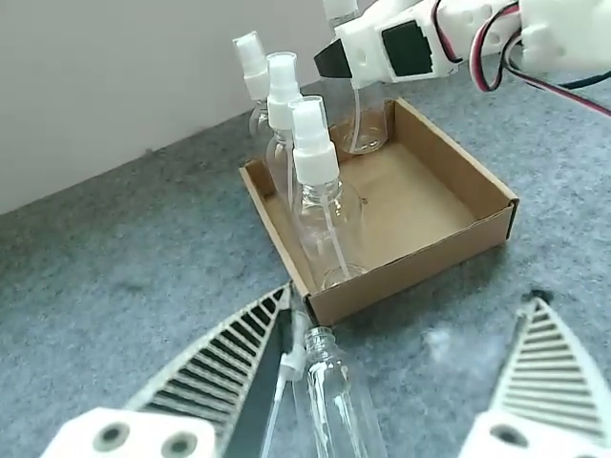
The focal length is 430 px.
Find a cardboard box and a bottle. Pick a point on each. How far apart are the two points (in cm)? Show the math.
Cardboard box: at (435, 209), depth: about 33.4 cm
Bottle: at (336, 412), depth: about 25.3 cm
Difference in the image plane: about 14.8 cm
Depth difference = 33.4 - 25.3 = 8.1 cm
Straight-line distance = sqrt(difference in the image plane^2 + depth difference^2) = sqrt(14.8^2 + 8.1^2) = 16.9 cm
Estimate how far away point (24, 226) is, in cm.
44.2
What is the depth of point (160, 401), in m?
0.09
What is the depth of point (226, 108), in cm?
48.9
